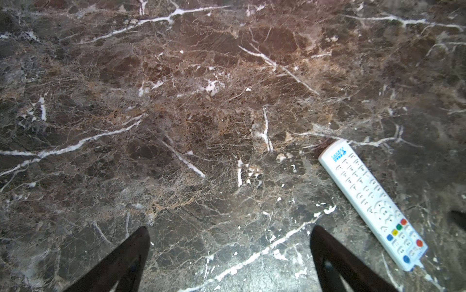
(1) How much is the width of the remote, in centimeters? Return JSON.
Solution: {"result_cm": 5.1}
